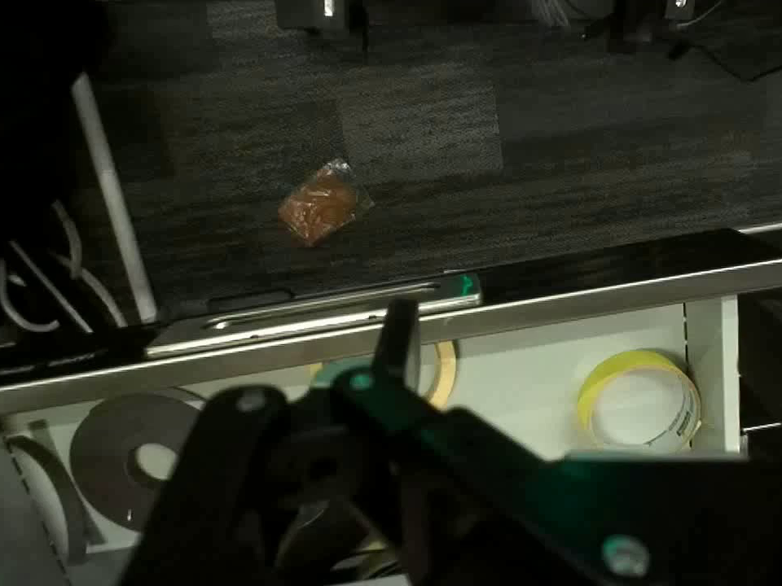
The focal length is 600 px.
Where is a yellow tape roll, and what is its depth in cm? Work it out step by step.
Location: (681, 428)
Edge pixels: (579, 393), (701, 408)
Span in the image = sqrt((701 - 579)^2 + (408 - 393)^2) = 123 px
Actual span: about 9.5 cm
Distance = focal length * actual span / span in the image = 600 * 9.5 / 123 = 46.3 cm
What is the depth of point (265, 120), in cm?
123.6
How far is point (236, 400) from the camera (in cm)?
10.4
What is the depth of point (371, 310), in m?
0.380
